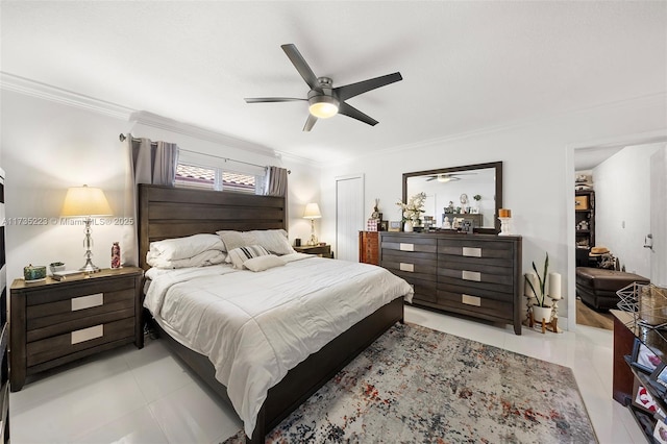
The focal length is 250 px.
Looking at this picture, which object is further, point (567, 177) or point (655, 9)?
point (567, 177)

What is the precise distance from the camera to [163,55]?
1882 mm

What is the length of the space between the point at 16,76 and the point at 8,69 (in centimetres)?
11

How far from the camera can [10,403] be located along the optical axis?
1.74 m

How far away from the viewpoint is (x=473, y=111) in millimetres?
2844

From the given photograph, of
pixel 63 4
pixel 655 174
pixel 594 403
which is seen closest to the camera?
pixel 63 4

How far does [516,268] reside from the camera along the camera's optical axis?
2.79 m

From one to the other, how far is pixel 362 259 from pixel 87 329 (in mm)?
3566

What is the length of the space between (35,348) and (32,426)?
657 millimetres

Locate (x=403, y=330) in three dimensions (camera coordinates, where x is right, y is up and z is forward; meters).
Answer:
(0.81, -1.25, 2.87)

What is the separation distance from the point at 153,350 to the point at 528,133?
15.9 ft

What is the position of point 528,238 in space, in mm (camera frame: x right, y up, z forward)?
(2449, -202, 3133)

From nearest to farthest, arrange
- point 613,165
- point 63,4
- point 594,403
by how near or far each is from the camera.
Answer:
point 63,4, point 594,403, point 613,165

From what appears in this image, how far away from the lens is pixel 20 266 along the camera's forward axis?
2.26 metres

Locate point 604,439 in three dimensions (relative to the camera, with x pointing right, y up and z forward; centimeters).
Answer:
(158, -127, 146)

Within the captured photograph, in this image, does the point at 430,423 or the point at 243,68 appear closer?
the point at 430,423

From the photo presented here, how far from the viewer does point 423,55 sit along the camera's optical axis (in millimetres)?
1878

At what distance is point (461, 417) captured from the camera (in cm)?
162

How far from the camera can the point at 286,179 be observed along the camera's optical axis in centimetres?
435

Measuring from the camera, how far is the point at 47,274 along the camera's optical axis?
2.30 m

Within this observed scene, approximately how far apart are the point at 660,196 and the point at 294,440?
4241 mm

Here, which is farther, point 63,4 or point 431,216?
point 431,216

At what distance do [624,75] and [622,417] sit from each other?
2.65 m
